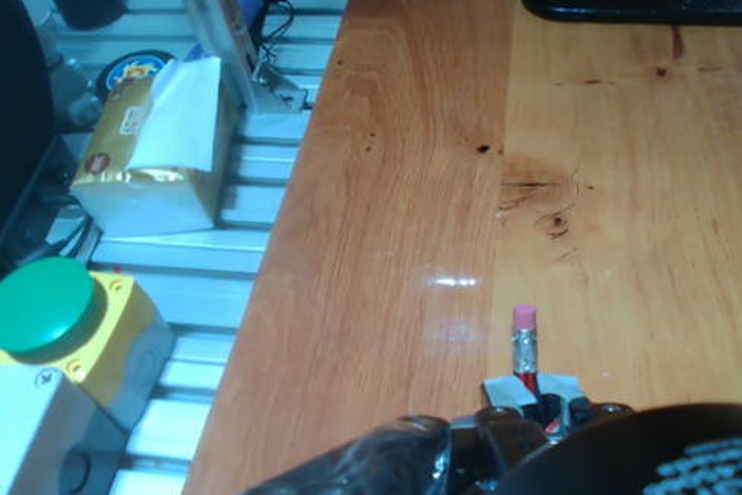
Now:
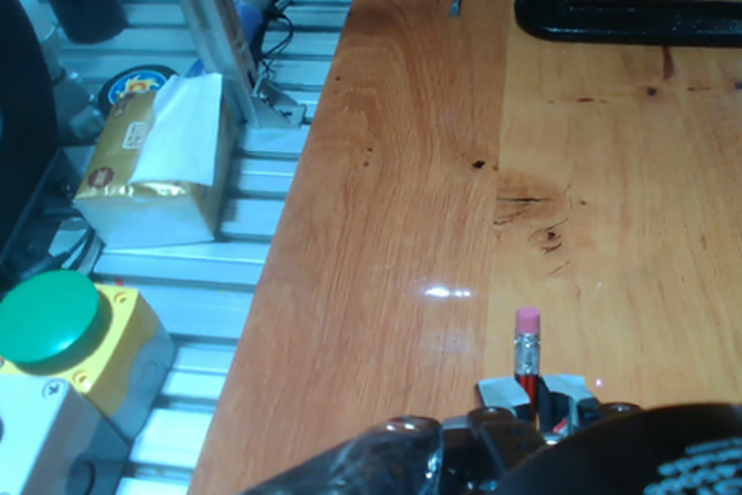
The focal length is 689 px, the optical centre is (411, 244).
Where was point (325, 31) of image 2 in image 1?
[327, 14]
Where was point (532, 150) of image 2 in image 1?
[538, 133]
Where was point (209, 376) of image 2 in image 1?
[208, 366]
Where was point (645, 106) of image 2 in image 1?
[654, 87]
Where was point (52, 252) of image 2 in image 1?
[49, 240]
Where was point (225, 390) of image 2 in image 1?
[223, 379]
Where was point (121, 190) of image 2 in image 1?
[118, 176]
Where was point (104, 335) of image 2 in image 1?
[99, 323]
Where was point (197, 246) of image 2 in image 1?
[197, 234]
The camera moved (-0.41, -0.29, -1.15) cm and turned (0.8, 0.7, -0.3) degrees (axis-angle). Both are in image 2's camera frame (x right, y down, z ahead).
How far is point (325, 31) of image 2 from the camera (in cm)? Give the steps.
Same point in image 1: (327, 14)
Lens distortion: small
Corrected for the turn = (327, 14) rotated by (-0.8, -0.7, 0.3) degrees = (320, 24)
Parallax in y = 24 - 31 = -7 px, too small to triangulate
Depth by eye ≈ 68.8 cm
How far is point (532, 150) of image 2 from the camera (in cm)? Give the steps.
Same point in image 1: (538, 133)
Lens distortion: small
Corrected for the turn = (538, 133) rotated by (-0.8, -0.7, 0.3) degrees = (530, 144)
Parallax in y = 144 - 150 = -6 px, too small to triangulate
Depth by eye ≈ 55.4 cm
